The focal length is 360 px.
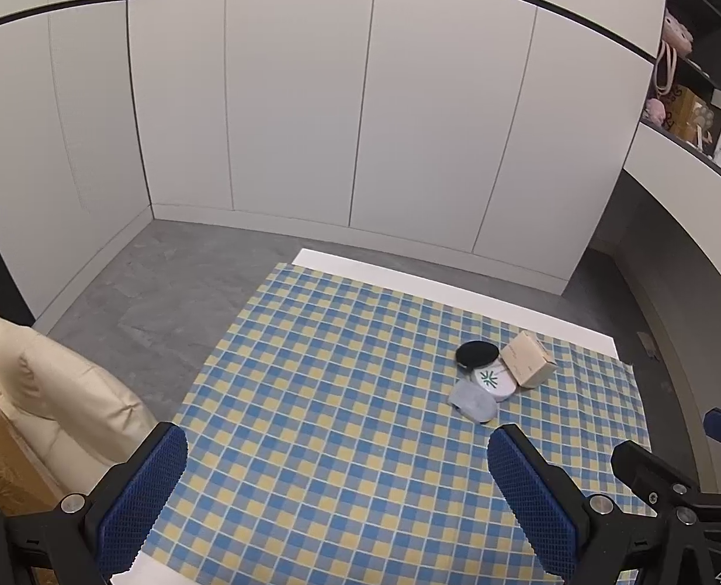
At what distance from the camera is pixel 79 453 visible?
295 mm

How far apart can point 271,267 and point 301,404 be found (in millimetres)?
944

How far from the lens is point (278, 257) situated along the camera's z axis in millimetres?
1286

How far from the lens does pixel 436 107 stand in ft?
3.234

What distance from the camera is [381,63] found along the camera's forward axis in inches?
36.32

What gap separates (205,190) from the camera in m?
1.305

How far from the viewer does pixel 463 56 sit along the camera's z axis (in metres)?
0.863

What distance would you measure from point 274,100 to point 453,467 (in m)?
1.147

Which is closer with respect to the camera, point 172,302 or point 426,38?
point 426,38

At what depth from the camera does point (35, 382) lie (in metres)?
0.260

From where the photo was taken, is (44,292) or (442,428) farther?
(44,292)

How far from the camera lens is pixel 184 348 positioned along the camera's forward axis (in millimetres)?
931

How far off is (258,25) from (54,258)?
3.313 ft

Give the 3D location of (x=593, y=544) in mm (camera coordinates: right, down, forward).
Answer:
(50, 50, 48)

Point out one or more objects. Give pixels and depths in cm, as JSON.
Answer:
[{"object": "cream padded armchair", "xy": [47, 379], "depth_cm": 25.3}]

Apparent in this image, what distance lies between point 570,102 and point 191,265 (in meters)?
1.406

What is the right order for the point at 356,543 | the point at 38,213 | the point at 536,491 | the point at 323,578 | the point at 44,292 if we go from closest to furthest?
1. the point at 536,491
2. the point at 323,578
3. the point at 356,543
4. the point at 38,213
5. the point at 44,292

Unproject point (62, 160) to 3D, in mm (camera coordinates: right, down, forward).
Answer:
(-947, -460, 803)
